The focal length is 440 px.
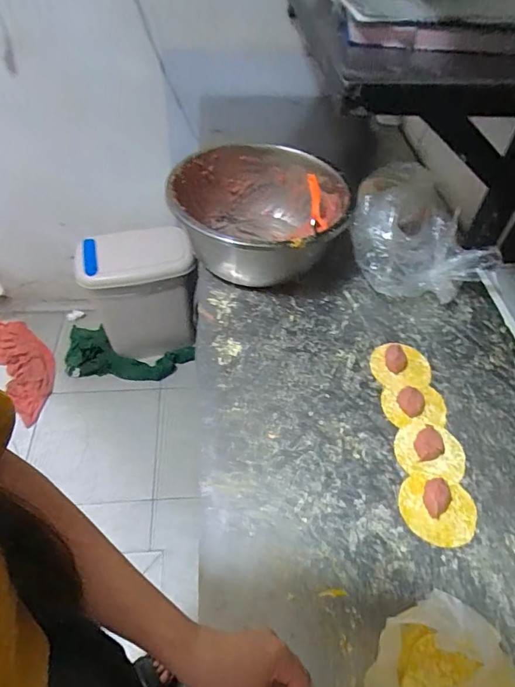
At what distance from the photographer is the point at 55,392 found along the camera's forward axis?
152.8 cm

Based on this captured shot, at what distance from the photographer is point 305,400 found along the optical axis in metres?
0.60

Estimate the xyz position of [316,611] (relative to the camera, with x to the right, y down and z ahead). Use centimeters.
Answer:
(5.9, 26.7, 44.3)

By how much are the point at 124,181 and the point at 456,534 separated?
4.336 feet

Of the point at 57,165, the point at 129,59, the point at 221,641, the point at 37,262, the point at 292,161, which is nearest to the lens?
the point at 221,641

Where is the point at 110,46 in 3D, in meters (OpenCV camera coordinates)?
(-0.395, -0.798, 1.193)

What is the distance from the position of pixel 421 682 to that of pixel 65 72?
147.2cm

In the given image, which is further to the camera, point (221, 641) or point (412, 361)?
point (412, 361)

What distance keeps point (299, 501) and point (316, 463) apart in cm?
5.2

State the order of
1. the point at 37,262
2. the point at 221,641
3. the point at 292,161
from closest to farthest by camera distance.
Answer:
1. the point at 221,641
2. the point at 292,161
3. the point at 37,262

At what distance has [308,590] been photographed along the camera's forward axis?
17.88 inches

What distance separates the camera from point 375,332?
680mm

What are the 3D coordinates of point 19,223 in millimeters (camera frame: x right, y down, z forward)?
(-776, -391, 1450)

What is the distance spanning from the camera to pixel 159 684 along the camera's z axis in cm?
100.0

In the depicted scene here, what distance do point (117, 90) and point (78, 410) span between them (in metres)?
1.00

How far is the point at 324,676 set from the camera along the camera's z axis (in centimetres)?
40.9

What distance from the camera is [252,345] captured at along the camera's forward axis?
65.5 cm

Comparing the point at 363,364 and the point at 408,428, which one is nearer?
the point at 408,428

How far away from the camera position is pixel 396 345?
655 mm

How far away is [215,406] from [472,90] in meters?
0.57

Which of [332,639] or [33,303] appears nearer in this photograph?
[332,639]

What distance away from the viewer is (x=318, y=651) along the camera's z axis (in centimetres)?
42.2

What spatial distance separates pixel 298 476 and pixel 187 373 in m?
1.07
